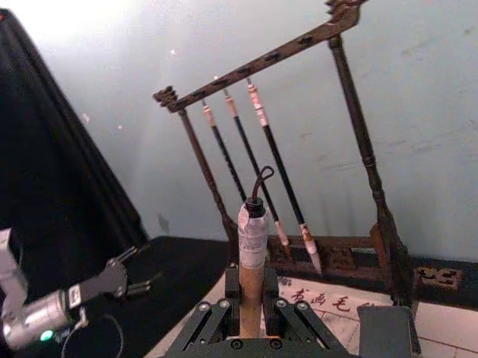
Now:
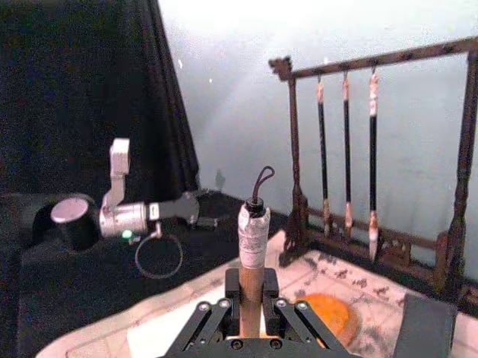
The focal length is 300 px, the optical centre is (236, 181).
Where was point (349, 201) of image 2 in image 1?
[277, 220]
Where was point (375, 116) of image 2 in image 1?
[267, 126]
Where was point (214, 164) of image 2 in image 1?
[153, 210]
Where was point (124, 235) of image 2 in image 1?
[43, 337]
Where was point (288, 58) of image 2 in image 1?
[170, 88]
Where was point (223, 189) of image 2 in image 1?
[171, 232]
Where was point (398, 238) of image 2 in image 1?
[335, 243]
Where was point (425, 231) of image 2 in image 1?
[366, 221]
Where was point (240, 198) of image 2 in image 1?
[188, 237]
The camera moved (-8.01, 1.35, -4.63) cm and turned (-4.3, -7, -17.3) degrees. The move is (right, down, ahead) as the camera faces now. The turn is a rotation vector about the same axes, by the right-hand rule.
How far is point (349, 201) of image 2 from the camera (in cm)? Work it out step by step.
Same point in image 1: (277, 220)
Lens distortion: small
With the camera's turn undone = (277, 220) rotated by (4.3, 7, 17.3) degrees = (304, 214)
Disparity in x = 304 − 349 = -45 px
Pixels from centre = 304 − 236 = 68 px
Depth = (focal length × move right − pixels from centre × move ahead) / disparity = (300 × (-8.01) − 68 × (-4.63)) / (-45) = (-2403 − (-314.84)) / (-45) = -2088.16 / (-45) = 46.4 cm
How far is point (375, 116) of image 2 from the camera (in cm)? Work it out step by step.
Same point in image 1: (267, 126)
Lens distortion: small
With the camera's turn undone = (267, 126) rotated by (4.3, 7, 17.3) degrees = (324, 119)
Disparity in x = 324 − 375 = -51 px
Pixels from centre = 324 − 236 = 88 px
Depth = (focal length × move right − pixels from centre × move ahead) / disparity = (300 × (-8.01) − 88 × (-4.63)) / (-51) = (-2403 − (-407.44)) / (-51) = -1995.56 / (-51) = 39.1 cm
